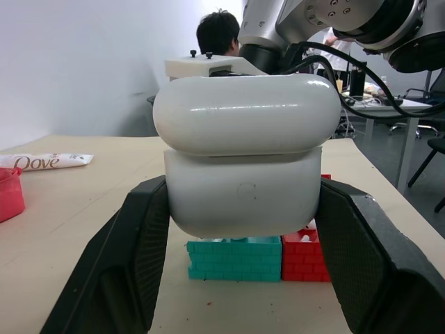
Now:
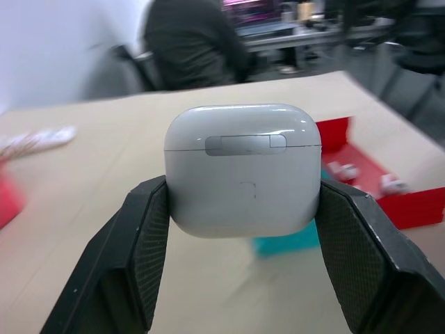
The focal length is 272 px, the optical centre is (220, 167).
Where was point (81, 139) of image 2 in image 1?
[97, 164]
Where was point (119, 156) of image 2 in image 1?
[123, 181]
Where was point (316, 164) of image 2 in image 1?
moved
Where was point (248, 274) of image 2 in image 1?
[192, 294]
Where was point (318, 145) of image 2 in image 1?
moved
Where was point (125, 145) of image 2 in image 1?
[132, 174]
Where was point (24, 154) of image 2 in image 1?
[46, 168]
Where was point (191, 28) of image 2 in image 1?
hidden
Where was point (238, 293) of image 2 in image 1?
[174, 308]
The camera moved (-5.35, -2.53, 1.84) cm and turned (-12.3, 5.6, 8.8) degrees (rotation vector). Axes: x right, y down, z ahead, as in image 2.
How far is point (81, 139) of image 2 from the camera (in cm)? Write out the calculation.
Same point in image 1: (97, 164)
Lens distortion: small
Corrected for the turn = (97, 164) rotated by (12.3, -5.6, -8.8) degrees = (57, 126)
Parallax in x = 57 - 81 = -24 px
Pixels from centre = 57 - 220 = -163 px
Depth = (focal length * move right - pixels from centre * move ahead) / parallax = (272 * (-5.35) - (-163) * 1.84) / (-24) = (-1455.2 - (-299.92)) / (-24) = -1155.28 / (-24) = 48.1 cm
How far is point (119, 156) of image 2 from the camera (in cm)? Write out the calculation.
Same point in image 1: (123, 181)
Lens distortion: small
Corrected for the turn = (123, 181) rotated by (12.3, -5.6, -8.8) degrees = (90, 139)
Parallax in x = 90 - 119 = -29 px
Pixels from centre = 90 - 220 = -130 px
Depth = (focal length * move right - pixels from centre * move ahead) / parallax = (272 * (-5.35) - (-130) * 1.84) / (-29) = (-1455.2 - (-239.2)) / (-29) = -1216 / (-29) = 41.9 cm
